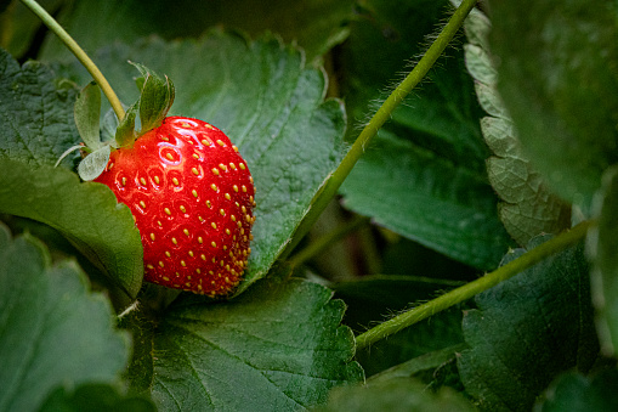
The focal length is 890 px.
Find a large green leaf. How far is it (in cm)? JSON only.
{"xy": [250, 119], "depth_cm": 17.4}
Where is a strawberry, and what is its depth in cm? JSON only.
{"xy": [174, 188], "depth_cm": 14.5}
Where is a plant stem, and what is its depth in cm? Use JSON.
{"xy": [472, 286], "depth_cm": 14.4}
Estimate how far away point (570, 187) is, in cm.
12.4
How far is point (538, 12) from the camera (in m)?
0.12
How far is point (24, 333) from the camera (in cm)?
12.0
